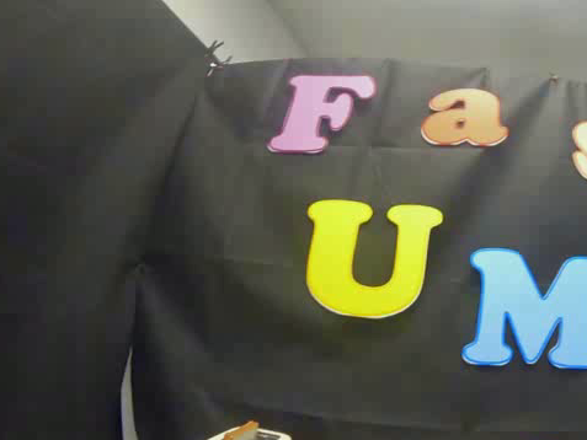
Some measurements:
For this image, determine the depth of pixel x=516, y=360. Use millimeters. Pixel x=516, y=360 sits about 715 millimeters away.
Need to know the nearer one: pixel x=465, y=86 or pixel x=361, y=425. That would be pixel x=361, y=425.
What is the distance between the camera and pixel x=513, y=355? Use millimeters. 722 millimeters, roughly.
